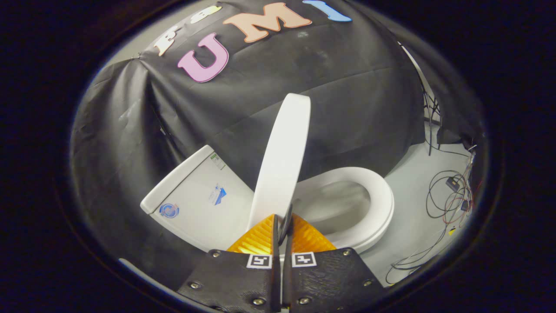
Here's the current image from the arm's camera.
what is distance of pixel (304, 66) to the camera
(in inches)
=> 16.4 inches
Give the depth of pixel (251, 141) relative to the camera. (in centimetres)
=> 59.9 centimetres
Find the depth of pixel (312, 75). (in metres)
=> 0.434 metres
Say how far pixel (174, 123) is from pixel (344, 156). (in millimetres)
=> 845 millimetres
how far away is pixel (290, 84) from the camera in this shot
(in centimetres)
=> 45.8 centimetres
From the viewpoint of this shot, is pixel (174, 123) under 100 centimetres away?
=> yes
